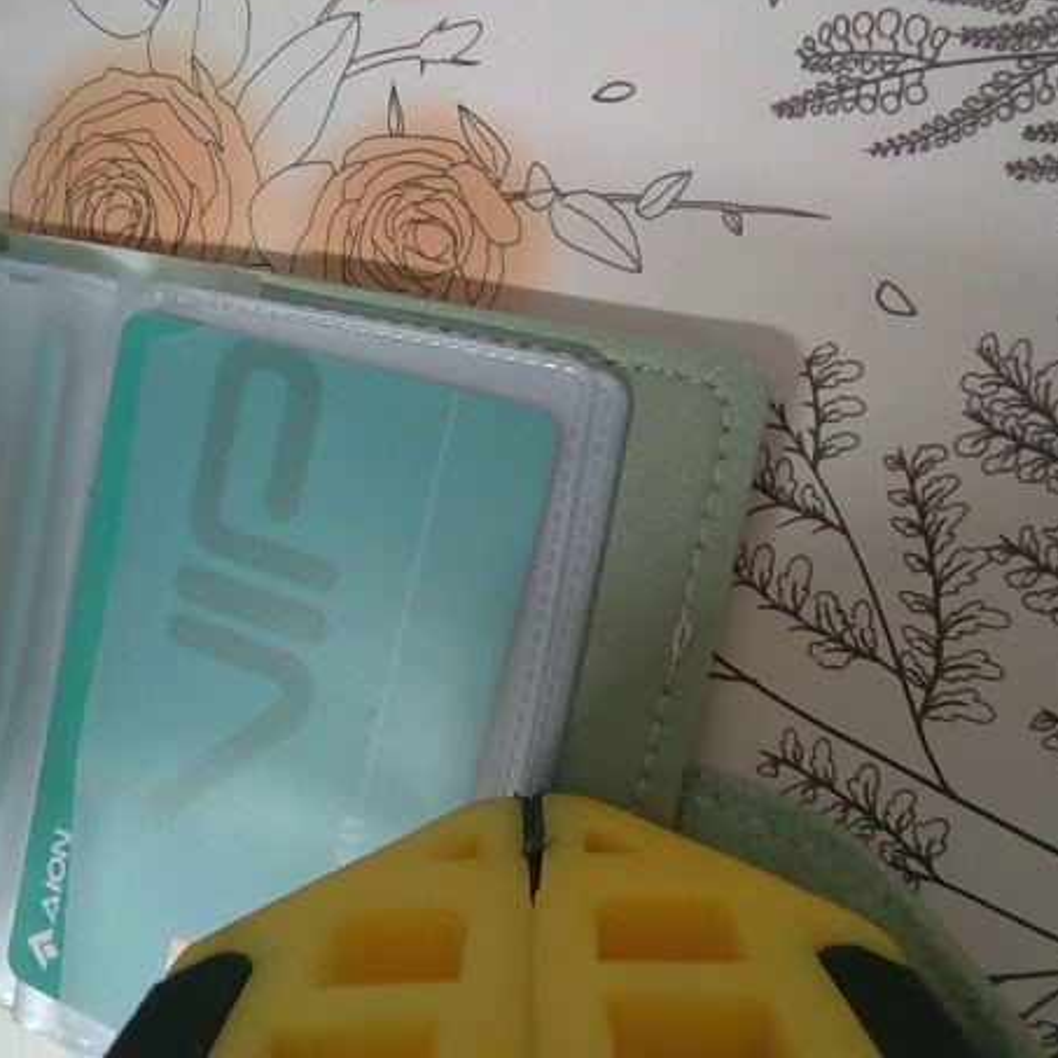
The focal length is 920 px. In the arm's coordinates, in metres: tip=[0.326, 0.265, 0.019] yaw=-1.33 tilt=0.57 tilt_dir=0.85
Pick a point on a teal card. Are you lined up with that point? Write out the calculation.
Teal card: pixel (314, 521)
Spot straight below the gripper: (552, 822)
Error right in the image ≈ -0.024 m
Error up in the image ≈ 0.034 m
Image right, in the arm's axes = (cos(yaw), sin(yaw)) = (cos(-1.33), sin(-1.33)) = (0.238, -0.971)
Image up, in the arm's axes = (-sin(yaw), cos(yaw)) = (0.971, 0.238)
Move = error right · image right + error up · image up = -0.024 · (0.238, -0.971) + 0.034 · (0.971, 0.238) = (0.027, 0.031) m
Target = tip + move = (0.326, 0.265) + (0.027, 0.031) = (0.353, 0.296) m
Distance to move = √(0.027² + 0.031²) = 0.041 m
Lined up (within 0.02 m)? 0.041 ≥ 0.02, so no
